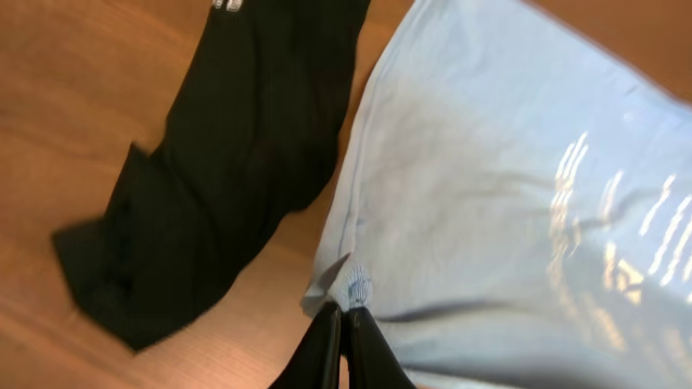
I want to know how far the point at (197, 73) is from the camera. 37.5 cm
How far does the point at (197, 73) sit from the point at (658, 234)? 56.2 cm
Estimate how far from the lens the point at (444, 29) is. 41.4 cm
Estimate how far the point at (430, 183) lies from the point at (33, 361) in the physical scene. 45.9 cm
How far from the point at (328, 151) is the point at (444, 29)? 20.1 cm
